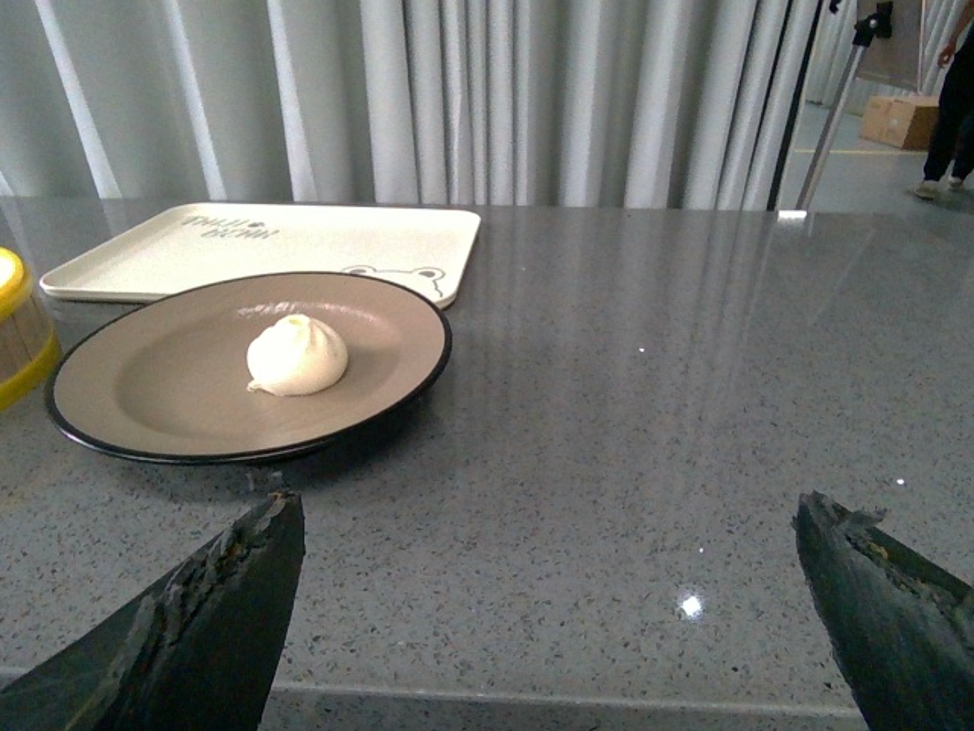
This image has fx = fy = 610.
How far across, left or right, is the plate at pixel 149,389 from the jaws, in meters? Round it.
My estimate is 0.21 metres to the left.
what's the forward distance to the plate at pixel 149,389 from the fingertips along the tool axis
Answer in meters. Round it.
Close to 0.22 metres.
